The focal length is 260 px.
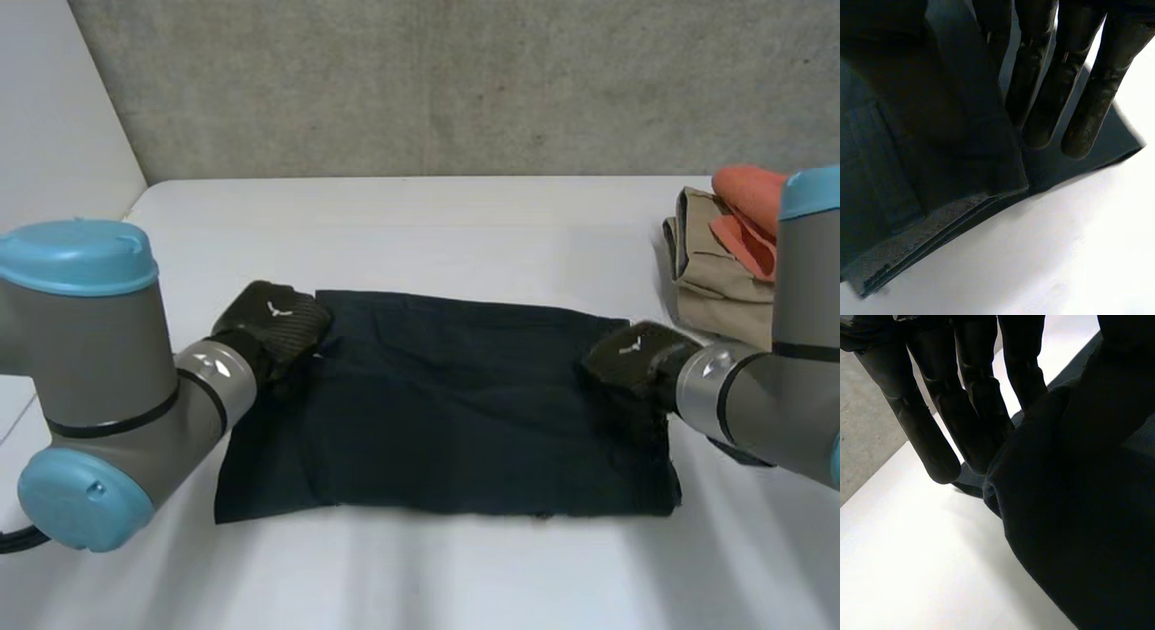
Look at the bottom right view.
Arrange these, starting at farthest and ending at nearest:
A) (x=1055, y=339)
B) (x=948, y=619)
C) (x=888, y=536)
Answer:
1. (x=1055, y=339)
2. (x=888, y=536)
3. (x=948, y=619)

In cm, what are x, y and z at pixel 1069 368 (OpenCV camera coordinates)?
(10.9, -15.7, 38.2)

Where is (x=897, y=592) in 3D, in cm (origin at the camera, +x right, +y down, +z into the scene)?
(-10.5, 12.7, 27.3)

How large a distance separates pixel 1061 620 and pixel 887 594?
201mm

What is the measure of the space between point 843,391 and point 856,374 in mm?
48

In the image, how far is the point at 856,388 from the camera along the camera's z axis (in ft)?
1.909

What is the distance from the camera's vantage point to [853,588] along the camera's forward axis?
1.086 feet

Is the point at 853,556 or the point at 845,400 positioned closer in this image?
the point at 853,556

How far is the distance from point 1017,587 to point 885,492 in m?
0.380

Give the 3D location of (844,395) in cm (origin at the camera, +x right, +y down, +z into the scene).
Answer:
(-33.0, -16.7, 57.3)

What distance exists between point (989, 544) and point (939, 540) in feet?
0.252

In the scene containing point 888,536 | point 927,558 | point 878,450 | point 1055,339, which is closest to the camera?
point 927,558

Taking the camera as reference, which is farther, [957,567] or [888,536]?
[888,536]

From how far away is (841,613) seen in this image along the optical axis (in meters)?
0.308

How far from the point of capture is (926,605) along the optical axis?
238mm

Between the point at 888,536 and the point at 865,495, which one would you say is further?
the point at 865,495

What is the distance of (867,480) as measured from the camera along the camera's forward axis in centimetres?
63.4

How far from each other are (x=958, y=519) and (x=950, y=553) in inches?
1.65

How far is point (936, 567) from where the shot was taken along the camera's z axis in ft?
0.868

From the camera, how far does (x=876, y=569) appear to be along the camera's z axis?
32.9 centimetres

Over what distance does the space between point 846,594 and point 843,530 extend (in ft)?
0.662

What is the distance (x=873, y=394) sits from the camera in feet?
1.974

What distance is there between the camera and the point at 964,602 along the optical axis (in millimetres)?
214
